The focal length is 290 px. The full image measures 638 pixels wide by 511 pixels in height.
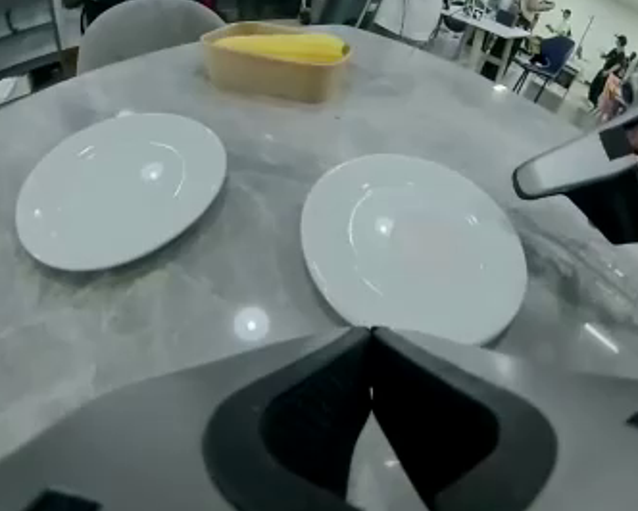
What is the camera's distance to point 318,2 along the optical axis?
244.4cm

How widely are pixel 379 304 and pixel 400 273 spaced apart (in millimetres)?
26

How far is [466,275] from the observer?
7.08 inches

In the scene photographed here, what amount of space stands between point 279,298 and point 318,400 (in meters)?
0.08

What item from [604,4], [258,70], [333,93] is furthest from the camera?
[604,4]

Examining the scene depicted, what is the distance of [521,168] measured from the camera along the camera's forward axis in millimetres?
165

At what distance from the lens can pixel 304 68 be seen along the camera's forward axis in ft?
0.81

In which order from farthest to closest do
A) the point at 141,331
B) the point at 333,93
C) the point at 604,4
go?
the point at 604,4 > the point at 333,93 > the point at 141,331

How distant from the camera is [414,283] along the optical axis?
17.4cm

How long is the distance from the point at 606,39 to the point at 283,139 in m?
5.08

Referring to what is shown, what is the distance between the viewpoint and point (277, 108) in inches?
10.68

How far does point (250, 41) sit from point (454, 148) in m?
0.26

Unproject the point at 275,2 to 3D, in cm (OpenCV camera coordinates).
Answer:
(-60.4, -281.1, 252.7)

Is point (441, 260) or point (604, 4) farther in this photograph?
point (604, 4)

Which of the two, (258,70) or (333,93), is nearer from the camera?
(258,70)

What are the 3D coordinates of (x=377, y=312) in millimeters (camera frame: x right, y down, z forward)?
(32, 32, 162)

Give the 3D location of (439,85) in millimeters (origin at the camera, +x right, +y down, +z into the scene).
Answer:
(181, -256, 366)

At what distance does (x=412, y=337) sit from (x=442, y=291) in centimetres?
8.2

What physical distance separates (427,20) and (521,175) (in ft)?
4.04

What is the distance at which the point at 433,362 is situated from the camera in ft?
0.28

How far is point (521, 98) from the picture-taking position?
39.4 cm

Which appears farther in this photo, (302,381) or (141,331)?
(141,331)

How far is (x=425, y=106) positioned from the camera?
0.32 metres
